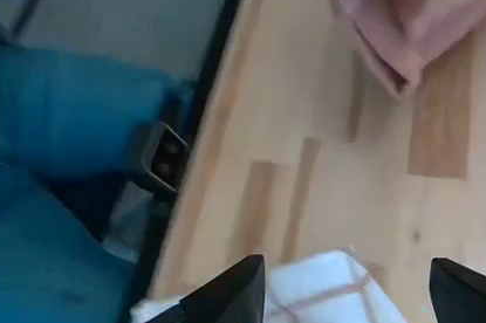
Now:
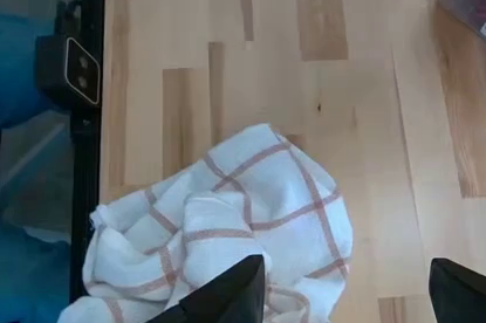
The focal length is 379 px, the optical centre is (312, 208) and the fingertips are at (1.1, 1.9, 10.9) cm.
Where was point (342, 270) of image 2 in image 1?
out of view
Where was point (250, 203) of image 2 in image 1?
out of view
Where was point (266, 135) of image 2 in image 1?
[339, 269]
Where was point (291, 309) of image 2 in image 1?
out of view
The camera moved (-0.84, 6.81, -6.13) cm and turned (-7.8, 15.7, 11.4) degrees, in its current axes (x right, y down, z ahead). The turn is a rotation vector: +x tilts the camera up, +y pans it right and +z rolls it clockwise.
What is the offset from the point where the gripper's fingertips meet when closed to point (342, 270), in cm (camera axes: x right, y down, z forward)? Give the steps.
In image 1: out of view, so can't triangulate
Estimated depth ≈ 31.8 cm
Right of the camera = (x - centre x) * depth / focal length = (342 - 312) * 31.8 / 379 = 2.5 cm
Down from the camera = (y - centre y) * depth / focal length = (270 - 208) * 31.8 / 379 = 5.2 cm
Offset = (right, down, depth) - fingertips = (2.5, 5.2, 31.8) - (1.1, 1.9, 10.9) = (1.4, 3.3, 20.9) cm
Between the fingers? no
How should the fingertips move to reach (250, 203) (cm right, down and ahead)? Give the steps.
In image 1: out of view, so can't triangulate
Estimated depth ≈ 30.5 cm
Right of the camera = (x - centre x) * depth / focal length = (250 - 312) * 30.5 / 379 = -5.0 cm
Down from the camera = (y - centre y) * depth / focal length = (203 - 208) * 30.5 / 379 = -0.4 cm
Offset = (right, down, depth) - fingertips = (-5.0, -0.4, 30.5) - (1.1, 1.9, 10.9) = (-6.1, -2.3, 19.6) cm
Between the fingers? no
